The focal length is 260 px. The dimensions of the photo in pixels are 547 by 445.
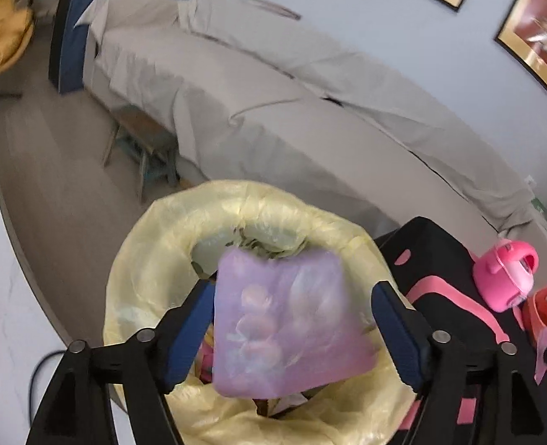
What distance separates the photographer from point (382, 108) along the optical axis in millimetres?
961

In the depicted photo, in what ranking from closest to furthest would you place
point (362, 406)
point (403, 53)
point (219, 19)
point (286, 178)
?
1. point (362, 406)
2. point (286, 178)
3. point (403, 53)
4. point (219, 19)

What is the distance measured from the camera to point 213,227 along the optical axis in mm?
202

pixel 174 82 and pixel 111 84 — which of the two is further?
pixel 111 84

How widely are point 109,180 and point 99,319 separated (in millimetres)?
529

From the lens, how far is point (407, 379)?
68 mm

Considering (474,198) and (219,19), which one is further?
(219,19)

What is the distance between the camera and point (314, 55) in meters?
1.002

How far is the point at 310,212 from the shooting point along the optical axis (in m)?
0.258

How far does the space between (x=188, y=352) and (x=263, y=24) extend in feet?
4.697

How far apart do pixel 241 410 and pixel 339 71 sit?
1.206 m

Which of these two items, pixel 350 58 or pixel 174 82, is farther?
pixel 350 58

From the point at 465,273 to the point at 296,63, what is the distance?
1.123 metres

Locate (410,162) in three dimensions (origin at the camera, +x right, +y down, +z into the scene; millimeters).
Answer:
(512, -226, 853)

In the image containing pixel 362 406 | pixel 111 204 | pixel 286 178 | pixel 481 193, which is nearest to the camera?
pixel 362 406

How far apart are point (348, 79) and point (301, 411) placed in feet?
3.843

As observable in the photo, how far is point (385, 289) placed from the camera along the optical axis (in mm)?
102

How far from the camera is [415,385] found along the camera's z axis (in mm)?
62

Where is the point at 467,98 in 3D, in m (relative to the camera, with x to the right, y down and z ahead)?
(0.957, -0.614, 0.898)

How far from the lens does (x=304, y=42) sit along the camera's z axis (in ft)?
3.269

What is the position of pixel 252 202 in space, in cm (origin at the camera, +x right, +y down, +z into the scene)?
(-1.9, -1.8, 23.1)

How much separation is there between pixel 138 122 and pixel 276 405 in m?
0.896

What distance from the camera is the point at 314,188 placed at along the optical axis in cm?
61.7
